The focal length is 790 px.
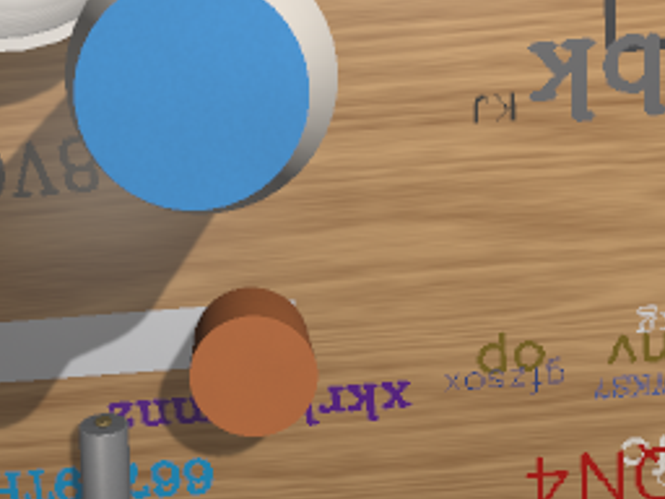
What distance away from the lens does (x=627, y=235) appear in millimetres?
241

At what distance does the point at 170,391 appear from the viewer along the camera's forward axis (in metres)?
0.236

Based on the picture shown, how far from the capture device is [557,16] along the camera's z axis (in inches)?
8.74

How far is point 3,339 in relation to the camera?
0.738 feet

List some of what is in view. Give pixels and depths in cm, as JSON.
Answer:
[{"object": "cylinder", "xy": [253, 362], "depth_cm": 21.1}, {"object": "bottle", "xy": [201, 76], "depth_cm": 9.7}]

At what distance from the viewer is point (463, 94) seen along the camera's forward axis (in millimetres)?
224

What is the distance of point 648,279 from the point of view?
24.6cm

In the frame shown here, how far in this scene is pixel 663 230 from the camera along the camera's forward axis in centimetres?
24.2
